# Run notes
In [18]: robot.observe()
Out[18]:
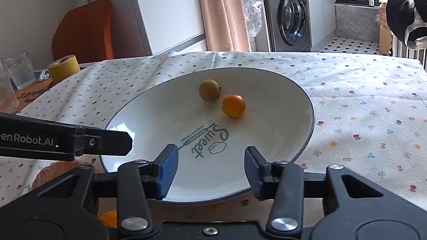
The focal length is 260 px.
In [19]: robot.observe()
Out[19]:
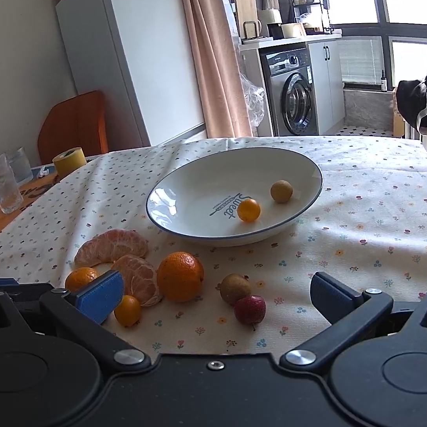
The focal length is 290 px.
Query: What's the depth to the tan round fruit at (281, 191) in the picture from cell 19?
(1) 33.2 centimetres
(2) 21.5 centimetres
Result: 1
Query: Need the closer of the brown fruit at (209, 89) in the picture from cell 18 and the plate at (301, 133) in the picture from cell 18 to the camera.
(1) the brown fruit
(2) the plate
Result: 2
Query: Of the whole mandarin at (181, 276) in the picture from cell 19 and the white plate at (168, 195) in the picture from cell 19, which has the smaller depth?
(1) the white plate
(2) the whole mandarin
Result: 2
